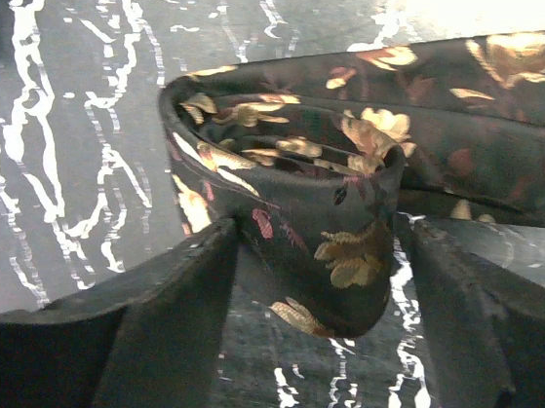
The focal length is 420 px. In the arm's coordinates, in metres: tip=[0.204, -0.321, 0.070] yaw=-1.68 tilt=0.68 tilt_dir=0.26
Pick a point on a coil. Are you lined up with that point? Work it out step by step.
Coil: at (313, 184)
Going straight down, the gripper lands at: (321, 228)
Offset right in the image ≈ 0.005 m
Offset up in the image ≈ 0.023 m
Image right, in the arm's axes = (cos(yaw), sin(yaw)) = (cos(-1.68), sin(-1.68)) = (-0.109, -0.994)
Image up, in the arm's axes = (-sin(yaw), cos(yaw)) = (0.994, -0.109)
Move = offset right × image right + offset up × image up = 0.005 × (-0.109, -0.994) + 0.023 × (0.994, -0.109) = (0.022, -0.007) m
New position = tip + move = (0.204, -0.321) + (0.022, -0.007) = (0.226, -0.328) m
Length of the move = √(0.022² + (-0.007)²) = 0.023 m
Lined up (within 0.02 m)? 0.023 ≥ 0.02, so no
